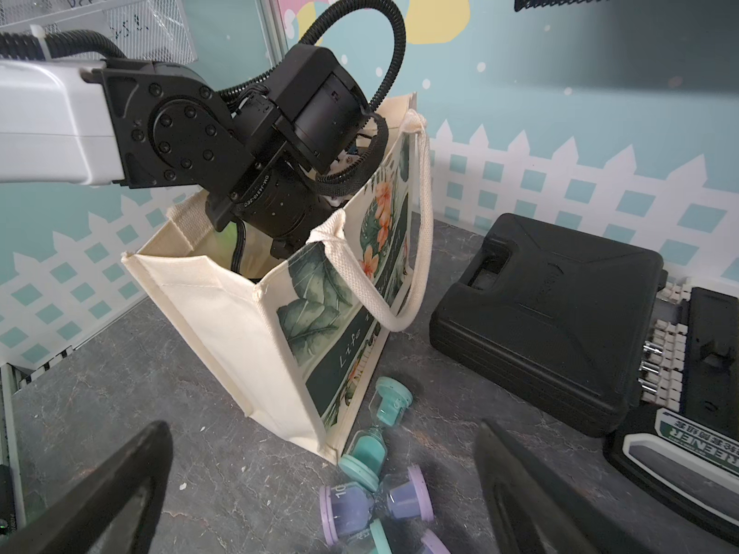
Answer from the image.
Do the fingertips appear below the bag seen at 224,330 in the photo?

yes

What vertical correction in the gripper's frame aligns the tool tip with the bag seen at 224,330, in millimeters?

down by 69 millimeters

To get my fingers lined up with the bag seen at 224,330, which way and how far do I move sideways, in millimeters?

left by 84 millimeters

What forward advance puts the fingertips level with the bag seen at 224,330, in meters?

0.144 meters

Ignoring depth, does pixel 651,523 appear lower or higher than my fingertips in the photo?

lower

